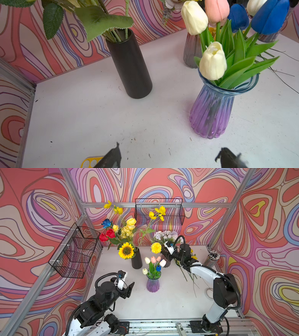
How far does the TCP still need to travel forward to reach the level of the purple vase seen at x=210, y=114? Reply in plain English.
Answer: 16.3 cm along the approach axis.
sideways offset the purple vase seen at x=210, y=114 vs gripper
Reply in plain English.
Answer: For the purple vase seen at x=210, y=114: 9.3 cm right.
